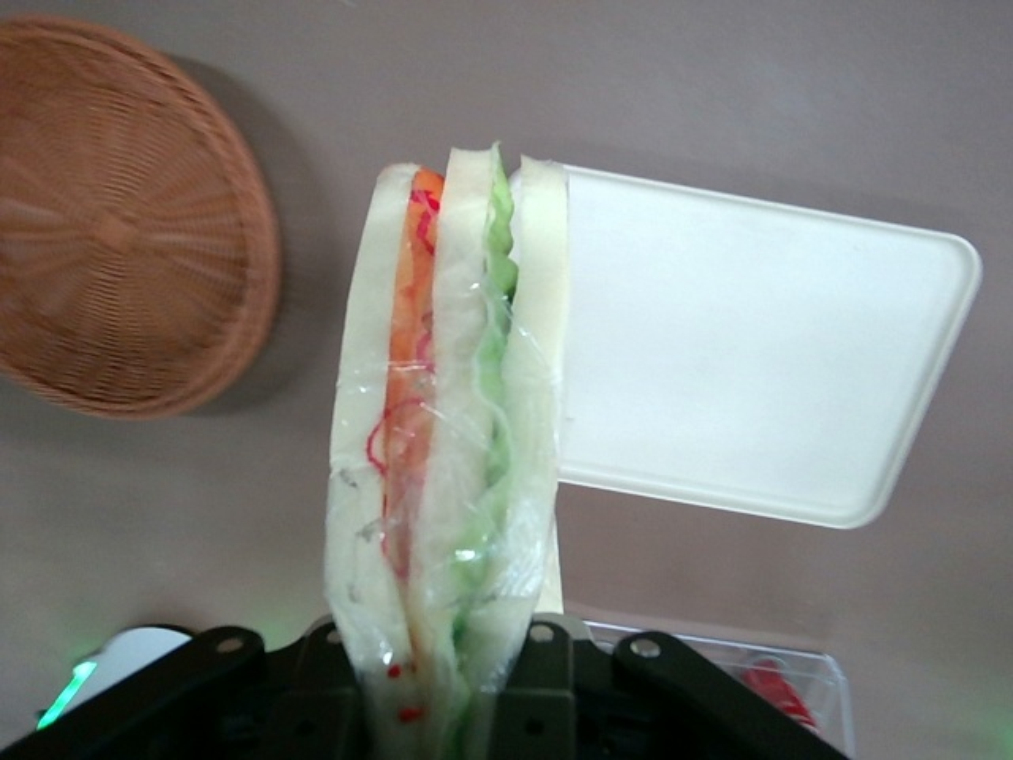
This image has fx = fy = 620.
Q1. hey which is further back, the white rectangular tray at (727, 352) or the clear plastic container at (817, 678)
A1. the clear plastic container

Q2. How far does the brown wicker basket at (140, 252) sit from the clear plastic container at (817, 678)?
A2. ~75.2 cm

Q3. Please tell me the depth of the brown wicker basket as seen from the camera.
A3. ~50.3 cm

